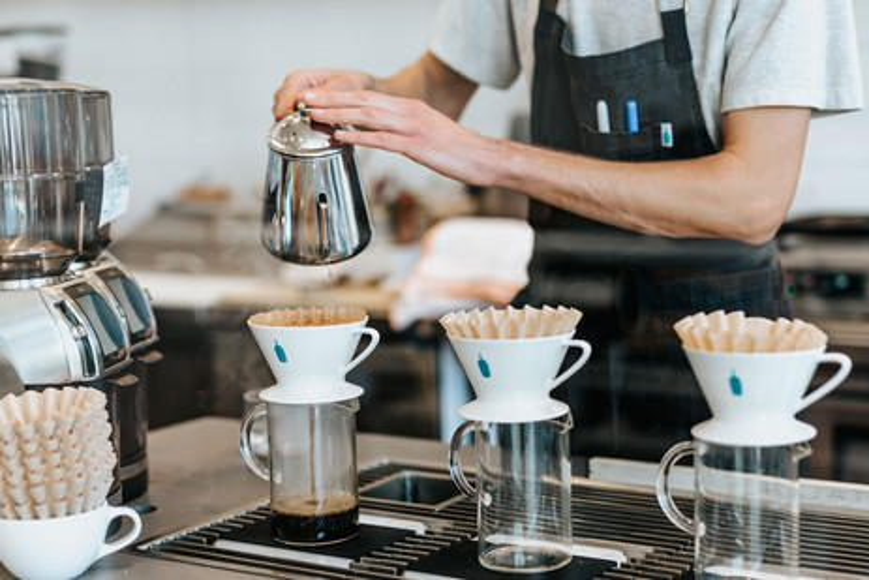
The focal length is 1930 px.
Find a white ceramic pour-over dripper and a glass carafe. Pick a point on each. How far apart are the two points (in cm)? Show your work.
White ceramic pour-over dripper: pixel (761, 395), depth ≈ 153.1 cm
Glass carafe: pixel (740, 507), depth ≈ 156.8 cm
Gap across the image ≈ 9.4 cm
Depth gap = 156.8 - 153.1 = 3.7 cm
Distance = sqrt(gap across the image^2 + depth gap^2) = sqrt(9.4^2 + 3.7^2) = 10.1 cm
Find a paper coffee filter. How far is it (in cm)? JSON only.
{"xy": [746, 333], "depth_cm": 155.6}
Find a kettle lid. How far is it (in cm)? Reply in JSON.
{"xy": [303, 136], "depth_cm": 189.8}
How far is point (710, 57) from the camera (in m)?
2.23
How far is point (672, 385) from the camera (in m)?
2.49
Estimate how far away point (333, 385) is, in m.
1.75
